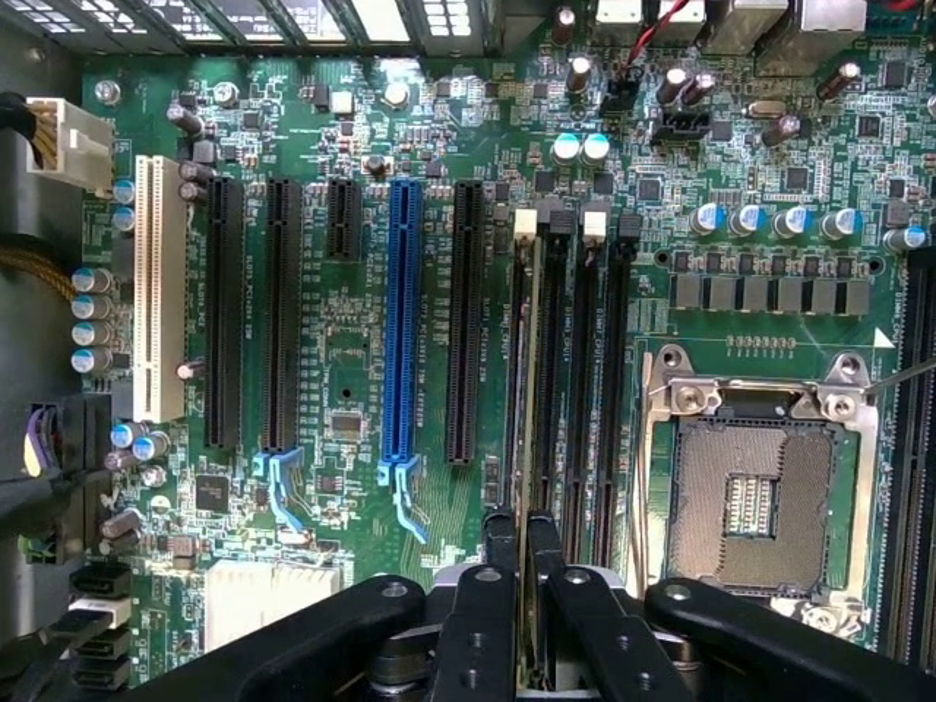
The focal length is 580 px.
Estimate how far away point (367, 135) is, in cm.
19.1
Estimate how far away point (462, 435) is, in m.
0.189
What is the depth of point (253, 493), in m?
0.201
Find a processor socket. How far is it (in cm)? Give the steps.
Pixel: (759, 506)
Edges: (671, 499), (825, 512)
Apparent size = sqrt((825 - 671)^2 + (512 - 499)^2) = 155 px
Physical size ≈ 4.9 cm
Depth = focal length * physical size / apparent size = 580 * 4.9 / 155 = 18.3 cm
